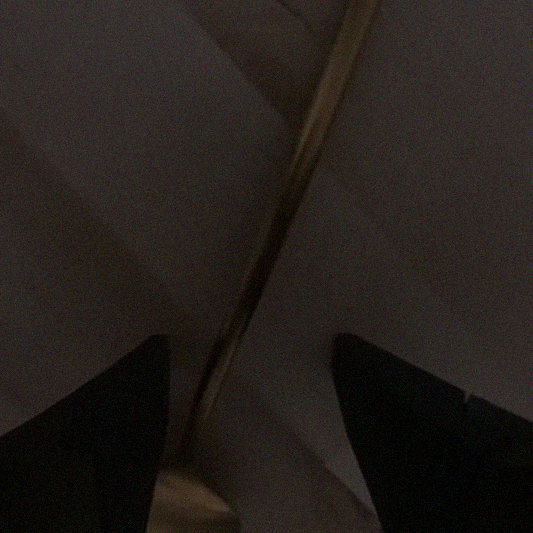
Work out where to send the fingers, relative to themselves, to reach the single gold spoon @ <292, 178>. 0.005 m to the right, 0.039 m up and 0.000 m back.
